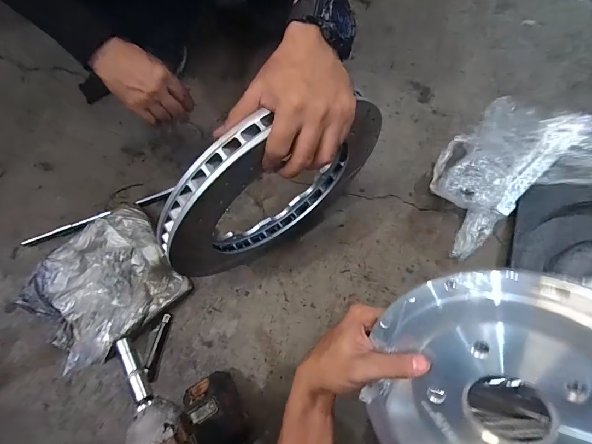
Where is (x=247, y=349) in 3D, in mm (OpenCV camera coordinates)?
(-93, 242, 621)

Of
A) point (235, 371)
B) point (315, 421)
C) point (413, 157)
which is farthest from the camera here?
point (413, 157)

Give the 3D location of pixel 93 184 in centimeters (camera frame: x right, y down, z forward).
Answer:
(-50.1, -9.3, 80.4)

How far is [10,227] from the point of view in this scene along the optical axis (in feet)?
2.276

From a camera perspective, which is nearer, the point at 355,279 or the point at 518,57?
the point at 355,279

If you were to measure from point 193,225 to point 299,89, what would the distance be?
0.191m

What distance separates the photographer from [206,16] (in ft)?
2.906

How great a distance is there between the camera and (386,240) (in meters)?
0.670

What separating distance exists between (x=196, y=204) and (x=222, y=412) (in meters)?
0.359

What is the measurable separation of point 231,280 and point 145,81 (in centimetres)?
38.7

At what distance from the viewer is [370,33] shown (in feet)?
2.718

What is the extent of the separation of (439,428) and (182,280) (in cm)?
50.0

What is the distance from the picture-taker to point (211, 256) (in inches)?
19.35

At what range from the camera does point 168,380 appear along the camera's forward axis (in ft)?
1.992

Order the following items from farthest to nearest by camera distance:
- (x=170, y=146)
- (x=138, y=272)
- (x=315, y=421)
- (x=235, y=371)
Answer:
(x=170, y=146), (x=138, y=272), (x=235, y=371), (x=315, y=421)

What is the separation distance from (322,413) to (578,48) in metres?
0.990

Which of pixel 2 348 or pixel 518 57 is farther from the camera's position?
pixel 518 57

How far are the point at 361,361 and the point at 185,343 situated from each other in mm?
432

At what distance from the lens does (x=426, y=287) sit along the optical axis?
29.4 centimetres

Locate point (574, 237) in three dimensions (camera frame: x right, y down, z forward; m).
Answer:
(0.544, 0.029, 0.644)

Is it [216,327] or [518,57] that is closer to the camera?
[216,327]

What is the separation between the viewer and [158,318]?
639mm

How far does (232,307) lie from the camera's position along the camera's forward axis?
650mm
